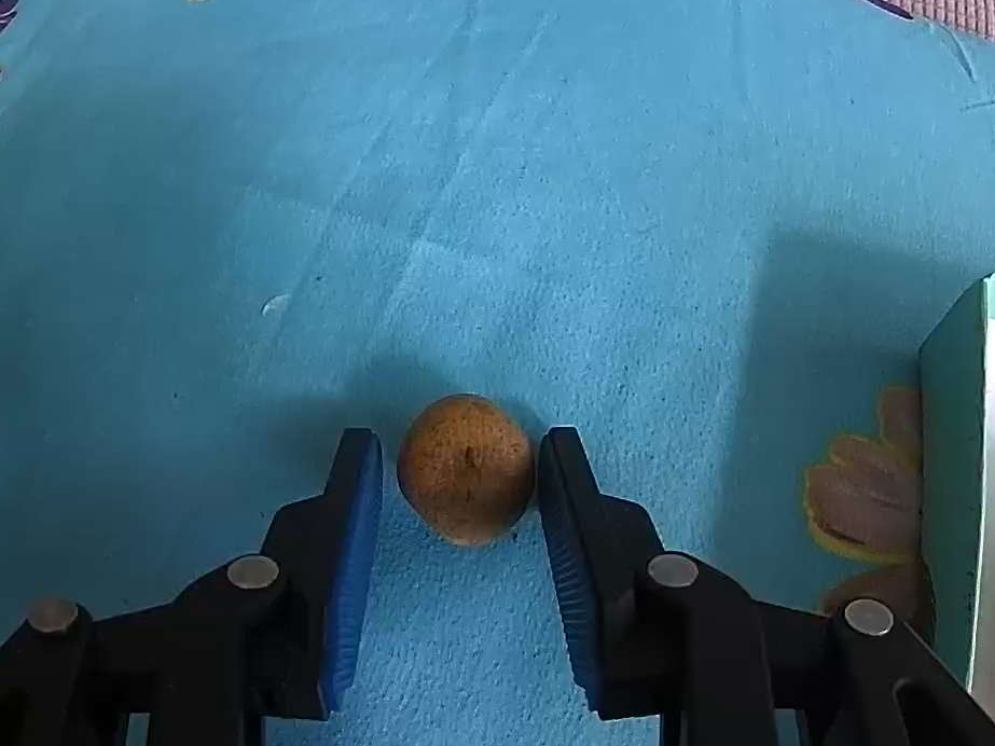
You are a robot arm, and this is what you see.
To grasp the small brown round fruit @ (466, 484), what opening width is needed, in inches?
1.0 in.
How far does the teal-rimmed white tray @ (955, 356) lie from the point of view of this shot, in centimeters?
10.3 cm.
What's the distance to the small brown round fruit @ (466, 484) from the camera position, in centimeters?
10.7 cm.
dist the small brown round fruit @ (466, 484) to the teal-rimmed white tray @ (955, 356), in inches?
3.9 in.
